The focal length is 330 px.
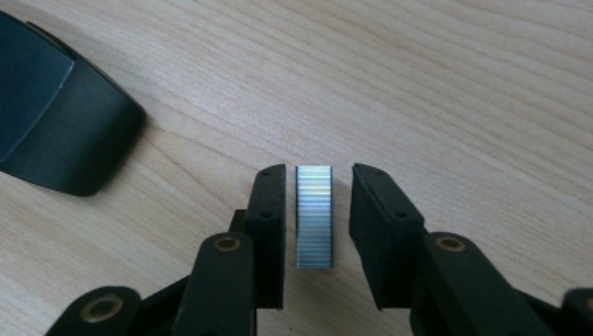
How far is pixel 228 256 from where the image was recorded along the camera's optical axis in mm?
64

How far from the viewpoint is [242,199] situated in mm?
122

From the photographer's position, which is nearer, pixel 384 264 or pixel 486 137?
pixel 384 264

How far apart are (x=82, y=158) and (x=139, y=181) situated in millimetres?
20

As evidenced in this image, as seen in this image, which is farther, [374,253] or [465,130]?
[465,130]

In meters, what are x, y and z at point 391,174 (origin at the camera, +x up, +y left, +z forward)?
(-0.002, -0.036, 0.124)

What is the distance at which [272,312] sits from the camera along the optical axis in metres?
0.116

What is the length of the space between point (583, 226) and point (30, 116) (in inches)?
7.88

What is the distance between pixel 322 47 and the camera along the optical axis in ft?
0.433

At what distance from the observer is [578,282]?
4.61 inches

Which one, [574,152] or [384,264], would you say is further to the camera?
[574,152]

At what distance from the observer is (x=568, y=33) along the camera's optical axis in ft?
0.434

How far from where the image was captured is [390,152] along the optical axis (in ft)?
0.410

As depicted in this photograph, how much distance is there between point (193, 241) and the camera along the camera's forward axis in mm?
120

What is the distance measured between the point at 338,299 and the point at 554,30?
13.6cm

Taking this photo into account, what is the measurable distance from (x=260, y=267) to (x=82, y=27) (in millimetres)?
129

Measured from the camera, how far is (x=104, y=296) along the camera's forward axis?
0.057 meters

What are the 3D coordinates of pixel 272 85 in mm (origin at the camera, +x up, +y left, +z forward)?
(33, 10, 130)

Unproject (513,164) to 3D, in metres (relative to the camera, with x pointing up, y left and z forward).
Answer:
(0.001, -0.082, 0.124)

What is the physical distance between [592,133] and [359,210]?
0.105m

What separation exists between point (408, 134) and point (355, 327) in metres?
0.073
